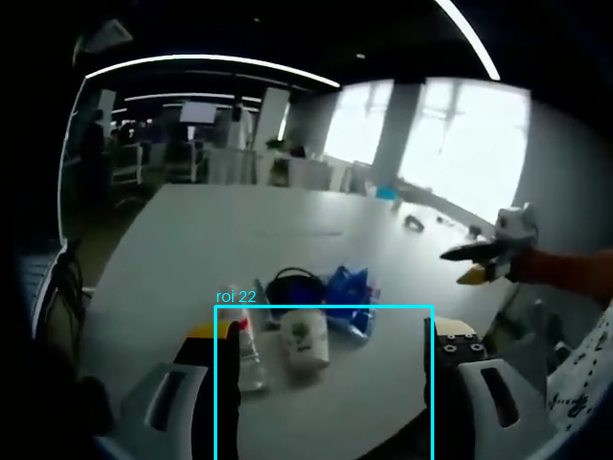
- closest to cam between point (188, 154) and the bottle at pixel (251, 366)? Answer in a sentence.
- It looks like the bottle at pixel (251, 366) is nearer.
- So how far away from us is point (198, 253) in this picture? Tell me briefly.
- Looks like 43cm.
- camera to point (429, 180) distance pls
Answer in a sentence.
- It's 247cm away.
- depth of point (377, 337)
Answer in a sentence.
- I'd say 34cm.
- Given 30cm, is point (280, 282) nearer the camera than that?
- No
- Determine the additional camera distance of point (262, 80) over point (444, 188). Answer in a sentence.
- Point (262, 80) is farther by 153cm.
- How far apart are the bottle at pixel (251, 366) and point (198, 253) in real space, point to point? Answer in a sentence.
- They're about 34cm apart.
